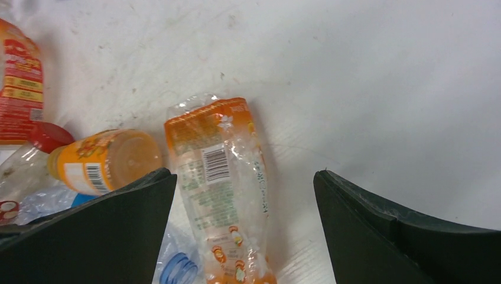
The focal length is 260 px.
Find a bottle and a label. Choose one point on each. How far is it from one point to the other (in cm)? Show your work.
Bottle: pixel (110, 159), depth ≈ 21.1 cm
Label: pixel (21, 96), depth ≈ 27.7 cm
Difference in the image plane ≈ 14.9 cm
Depth difference = 27.7 - 21.1 = 6.6 cm
Total distance = √(difference in the image plane² + depth difference²) = √(14.9² + 6.6²) = 16.3 cm
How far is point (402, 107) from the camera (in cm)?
21.3
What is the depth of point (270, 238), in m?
0.24
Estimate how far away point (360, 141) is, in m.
0.22
